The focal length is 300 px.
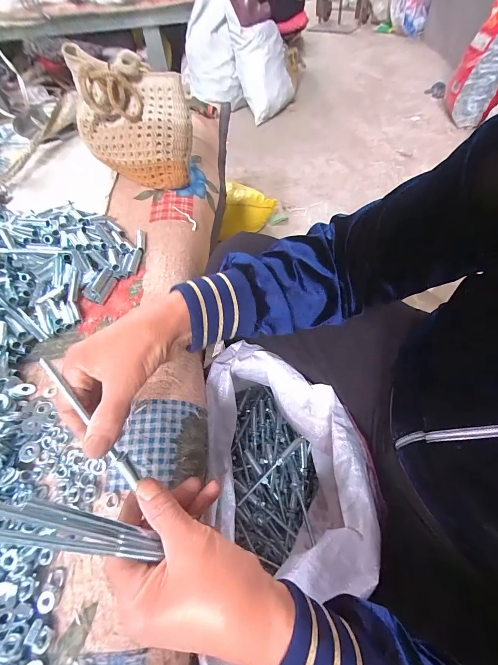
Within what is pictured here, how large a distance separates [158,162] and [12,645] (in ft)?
1.93

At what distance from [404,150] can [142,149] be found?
1.62 meters

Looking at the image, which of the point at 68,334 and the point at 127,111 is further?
the point at 127,111

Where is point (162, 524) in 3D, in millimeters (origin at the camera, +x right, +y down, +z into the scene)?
(-58, 128, 200)

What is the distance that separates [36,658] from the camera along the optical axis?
0.712ft

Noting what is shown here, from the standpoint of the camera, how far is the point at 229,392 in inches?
17.01

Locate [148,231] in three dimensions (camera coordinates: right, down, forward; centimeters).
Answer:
(-15.9, -16.0, 47.3)

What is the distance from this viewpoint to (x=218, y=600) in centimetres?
17.4

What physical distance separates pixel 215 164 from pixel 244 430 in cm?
56.5

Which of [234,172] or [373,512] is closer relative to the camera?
[373,512]

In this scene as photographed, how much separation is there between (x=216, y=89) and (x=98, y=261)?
69.64 inches

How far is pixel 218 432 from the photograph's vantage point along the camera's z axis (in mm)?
402

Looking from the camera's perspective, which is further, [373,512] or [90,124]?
[90,124]

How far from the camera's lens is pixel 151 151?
492mm

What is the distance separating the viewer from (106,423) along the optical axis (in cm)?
21.6

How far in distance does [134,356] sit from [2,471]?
19.6 cm

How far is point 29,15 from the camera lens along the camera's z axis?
1.59m

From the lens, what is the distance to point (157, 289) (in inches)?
15.86

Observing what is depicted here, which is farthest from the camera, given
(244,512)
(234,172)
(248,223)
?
(234,172)

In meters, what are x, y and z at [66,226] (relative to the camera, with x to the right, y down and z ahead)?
(-0.281, -0.162, 0.461)

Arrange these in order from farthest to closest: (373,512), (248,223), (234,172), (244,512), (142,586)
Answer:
(234,172) → (248,223) → (244,512) → (373,512) → (142,586)

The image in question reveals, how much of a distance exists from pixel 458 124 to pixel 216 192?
1.90 meters

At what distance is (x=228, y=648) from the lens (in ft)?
0.55
